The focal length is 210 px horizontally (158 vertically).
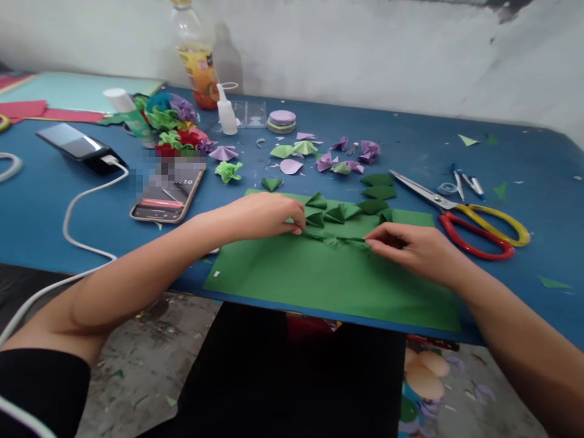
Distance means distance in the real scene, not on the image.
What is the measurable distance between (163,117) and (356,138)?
0.360 m

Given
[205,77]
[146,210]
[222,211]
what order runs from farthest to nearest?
[205,77], [146,210], [222,211]

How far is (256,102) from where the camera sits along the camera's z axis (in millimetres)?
495

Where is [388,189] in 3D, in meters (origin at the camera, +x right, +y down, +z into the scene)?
(0.157, -0.064, 0.360)

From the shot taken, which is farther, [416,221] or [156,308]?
[156,308]

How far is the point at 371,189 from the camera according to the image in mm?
356

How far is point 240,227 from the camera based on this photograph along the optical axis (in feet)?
0.674

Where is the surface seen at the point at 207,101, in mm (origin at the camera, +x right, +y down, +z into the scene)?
(-184, -334, 445)

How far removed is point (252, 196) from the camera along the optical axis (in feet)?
0.779

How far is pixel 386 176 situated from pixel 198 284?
0.367m

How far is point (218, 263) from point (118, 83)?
67.9 centimetres

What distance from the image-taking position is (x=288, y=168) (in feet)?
1.222

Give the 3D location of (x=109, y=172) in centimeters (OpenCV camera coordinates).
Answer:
(-30.2, -10.2, 32.4)

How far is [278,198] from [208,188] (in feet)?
0.538

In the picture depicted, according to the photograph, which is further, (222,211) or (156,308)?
(156,308)

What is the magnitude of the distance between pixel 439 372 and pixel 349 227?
39.15 inches

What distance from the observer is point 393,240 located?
27.4cm

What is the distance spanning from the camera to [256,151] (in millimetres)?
397

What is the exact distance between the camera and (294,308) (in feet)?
0.782

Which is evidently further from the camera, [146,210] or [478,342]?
[146,210]

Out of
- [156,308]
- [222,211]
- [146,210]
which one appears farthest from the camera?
[156,308]

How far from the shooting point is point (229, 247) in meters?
0.279

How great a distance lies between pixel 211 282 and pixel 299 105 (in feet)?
1.766
